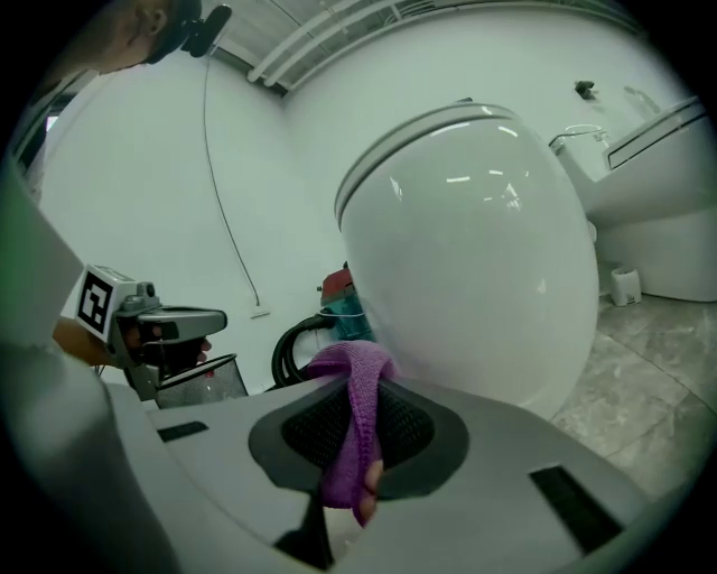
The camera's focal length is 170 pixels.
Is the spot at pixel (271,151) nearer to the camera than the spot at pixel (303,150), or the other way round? That would be the spot at pixel (271,151).
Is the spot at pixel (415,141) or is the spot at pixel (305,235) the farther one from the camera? The more distant is the spot at pixel (305,235).
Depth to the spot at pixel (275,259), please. Looks like 779 millimeters.
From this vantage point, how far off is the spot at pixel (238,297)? I'd say 571 millimeters.
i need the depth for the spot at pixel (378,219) That's 150 millimeters.
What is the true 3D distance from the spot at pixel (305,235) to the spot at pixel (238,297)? That's roughly 595 millimeters.
